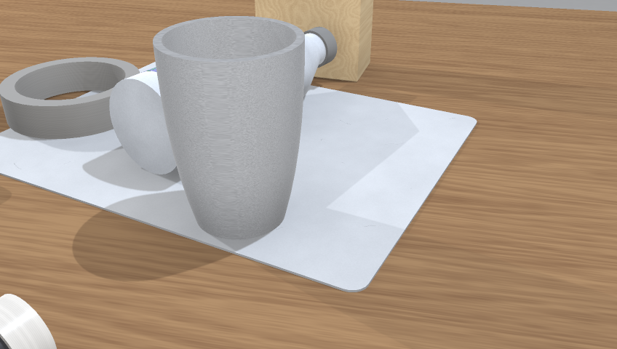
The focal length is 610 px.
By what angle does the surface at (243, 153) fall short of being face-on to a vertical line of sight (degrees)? 84 deg
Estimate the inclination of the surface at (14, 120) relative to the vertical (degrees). 0 deg
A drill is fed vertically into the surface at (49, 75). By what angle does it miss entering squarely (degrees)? 90 deg
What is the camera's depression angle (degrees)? 30 deg
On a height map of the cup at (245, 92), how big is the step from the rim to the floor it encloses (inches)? 4 inches
